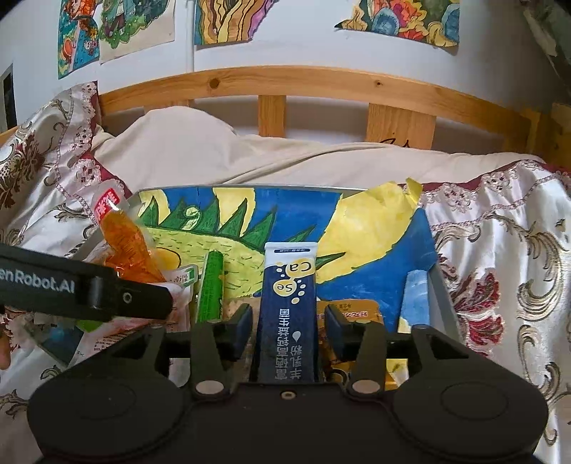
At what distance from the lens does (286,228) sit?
0.29 meters

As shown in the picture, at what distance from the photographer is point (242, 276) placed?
0.24 metres

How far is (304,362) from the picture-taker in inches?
5.07

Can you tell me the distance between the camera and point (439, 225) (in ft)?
0.88

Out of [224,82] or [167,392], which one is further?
[224,82]

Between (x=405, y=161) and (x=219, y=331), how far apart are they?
0.35m

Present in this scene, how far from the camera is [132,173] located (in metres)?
0.37

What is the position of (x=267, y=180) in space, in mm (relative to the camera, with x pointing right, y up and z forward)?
(-29, 91, 359)

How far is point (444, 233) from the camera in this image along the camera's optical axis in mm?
259

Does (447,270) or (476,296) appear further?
(447,270)

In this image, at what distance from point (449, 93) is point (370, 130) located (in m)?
0.16

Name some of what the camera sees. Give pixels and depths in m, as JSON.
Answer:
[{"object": "blue stick pack", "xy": [287, 303], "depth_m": 0.171}, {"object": "green stick", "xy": [211, 286], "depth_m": 0.186}]

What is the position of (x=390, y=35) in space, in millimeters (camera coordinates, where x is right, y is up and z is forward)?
(187, 386, 349)

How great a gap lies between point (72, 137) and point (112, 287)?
0.53 m

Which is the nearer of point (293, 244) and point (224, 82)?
point (293, 244)

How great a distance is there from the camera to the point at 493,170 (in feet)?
0.95

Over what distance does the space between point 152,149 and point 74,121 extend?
0.23 m

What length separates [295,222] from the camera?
29.1 cm
